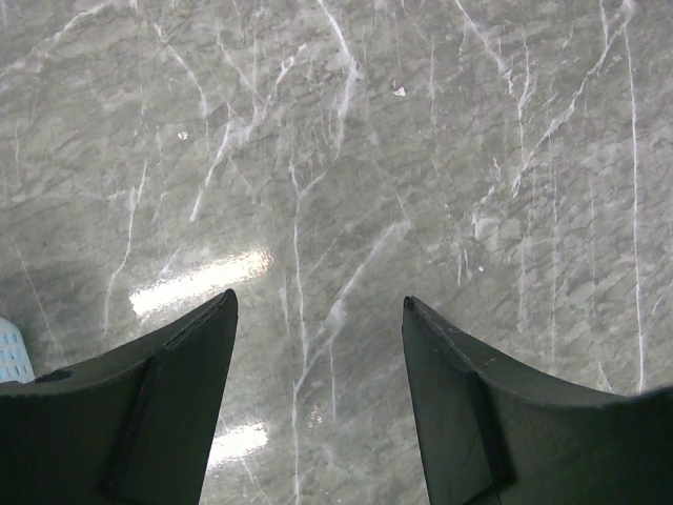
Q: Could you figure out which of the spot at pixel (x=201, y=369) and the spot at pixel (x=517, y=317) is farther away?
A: the spot at pixel (x=517, y=317)
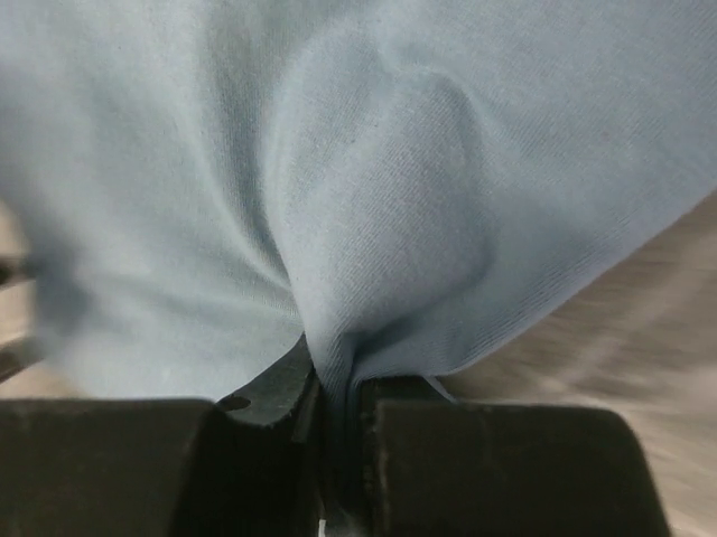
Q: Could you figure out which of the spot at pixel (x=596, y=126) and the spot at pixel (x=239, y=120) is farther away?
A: the spot at pixel (x=239, y=120)
